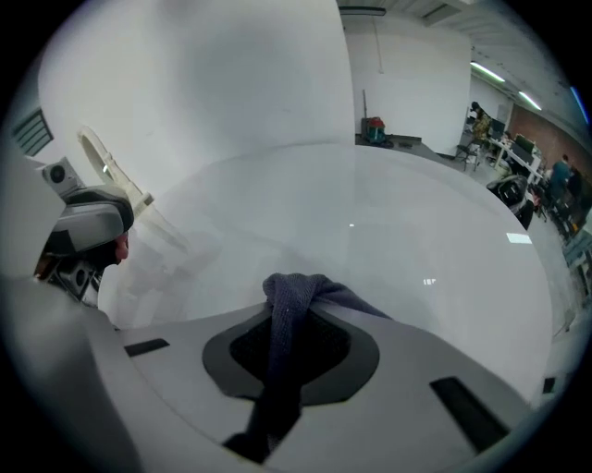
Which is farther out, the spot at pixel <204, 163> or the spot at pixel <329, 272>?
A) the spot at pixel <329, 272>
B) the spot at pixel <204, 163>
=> B
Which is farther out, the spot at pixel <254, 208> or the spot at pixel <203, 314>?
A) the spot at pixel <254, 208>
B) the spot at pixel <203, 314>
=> A
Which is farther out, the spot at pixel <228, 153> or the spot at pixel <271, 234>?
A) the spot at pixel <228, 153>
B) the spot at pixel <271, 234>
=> A
